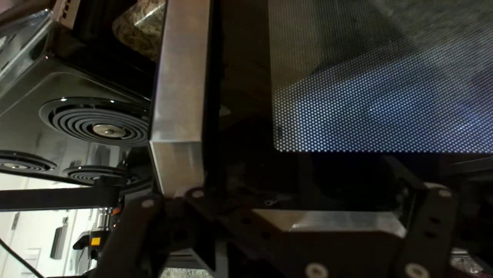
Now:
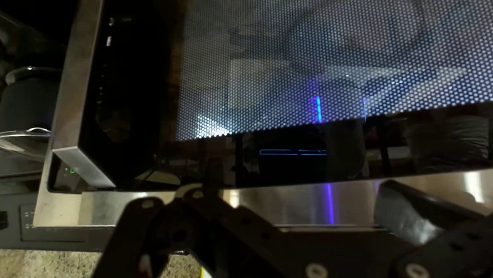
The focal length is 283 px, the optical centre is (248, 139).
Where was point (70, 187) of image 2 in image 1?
hidden
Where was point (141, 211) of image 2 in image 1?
on the gripper
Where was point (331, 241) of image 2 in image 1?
on the gripper
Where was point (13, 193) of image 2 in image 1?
hidden
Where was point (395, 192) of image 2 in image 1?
on the gripper
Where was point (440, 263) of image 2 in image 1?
on the gripper
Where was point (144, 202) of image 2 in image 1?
on the gripper
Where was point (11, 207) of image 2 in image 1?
hidden
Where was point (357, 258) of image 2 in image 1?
on the gripper
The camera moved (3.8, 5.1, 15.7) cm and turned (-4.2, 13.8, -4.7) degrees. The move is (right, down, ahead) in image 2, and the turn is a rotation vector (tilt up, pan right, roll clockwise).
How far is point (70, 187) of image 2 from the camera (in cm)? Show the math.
Match in image 1: hidden, so can't triangulate
Depth by eye: about 26.5 cm
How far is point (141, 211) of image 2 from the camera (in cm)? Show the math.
Match in image 1: it moves with the camera, so can't triangulate
Depth by eye: about 10.2 cm
